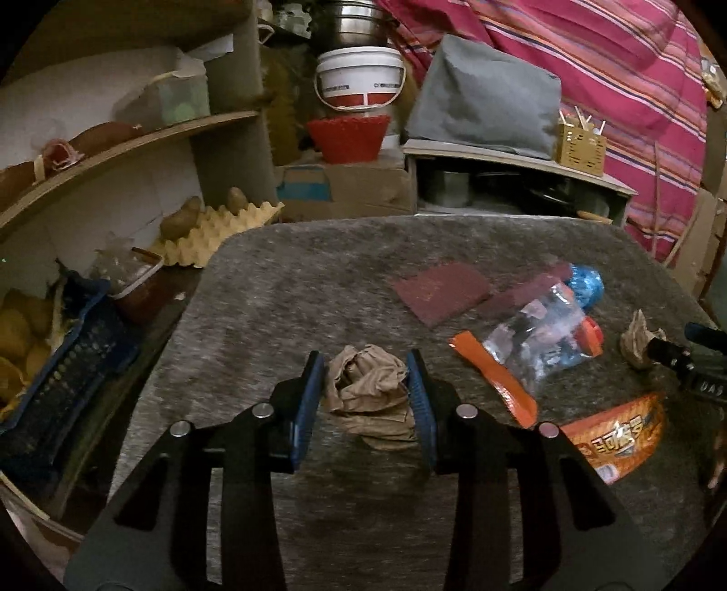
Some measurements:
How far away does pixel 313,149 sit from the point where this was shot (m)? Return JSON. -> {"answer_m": 0.906}
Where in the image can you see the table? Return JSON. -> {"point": [282, 291]}
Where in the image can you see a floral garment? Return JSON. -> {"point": null}
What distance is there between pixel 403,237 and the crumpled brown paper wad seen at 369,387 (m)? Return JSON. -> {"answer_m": 0.259}
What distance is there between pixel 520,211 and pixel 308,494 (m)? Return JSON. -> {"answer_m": 0.959}
